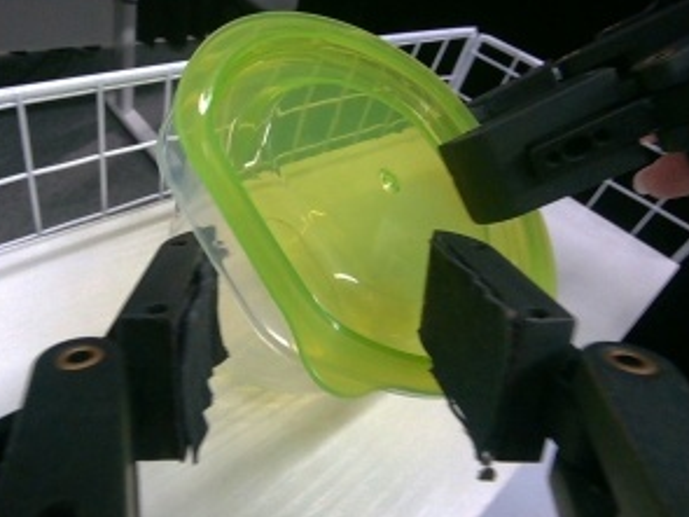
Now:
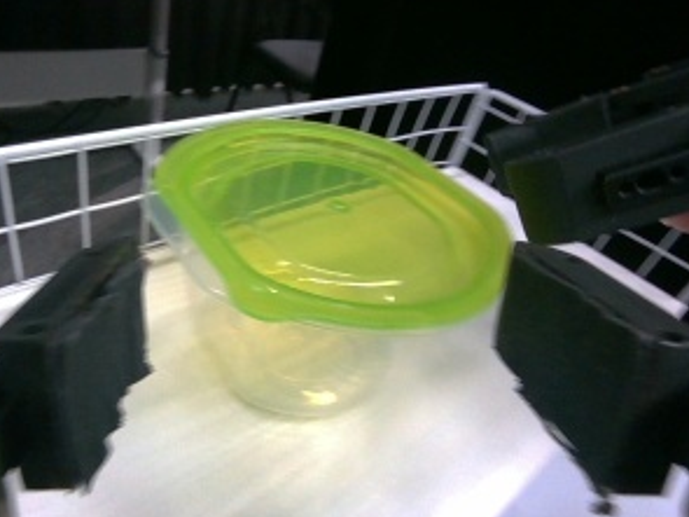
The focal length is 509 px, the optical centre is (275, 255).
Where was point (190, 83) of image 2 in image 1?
[162, 31]
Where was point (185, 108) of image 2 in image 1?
[160, 58]
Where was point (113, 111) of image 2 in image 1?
[82, 61]
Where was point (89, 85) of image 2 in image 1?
[55, 33]
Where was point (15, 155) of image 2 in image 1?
out of view
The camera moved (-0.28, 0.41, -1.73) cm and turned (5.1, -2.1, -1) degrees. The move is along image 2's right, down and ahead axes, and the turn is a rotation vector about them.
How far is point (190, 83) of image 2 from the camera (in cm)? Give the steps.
Match in image 1: (162, 31)
Lens distortion: small
Corrected for the turn = (162, 31) rotated by (-5.1, 2.1, 1) degrees = (188, 83)
Parallax in x = 188 − 190 = -2 px, too small to triangulate
Depth ≈ 223.7 cm
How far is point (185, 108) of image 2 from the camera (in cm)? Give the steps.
Match in image 1: (160, 58)
Lens distortion: small
Corrected for the turn = (160, 58) rotated by (-5.1, 2.1, 1) degrees = (185, 108)
Parallax in x = 185 − 185 = 0 px, too small to triangulate
Depth ≈ 216.9 cm
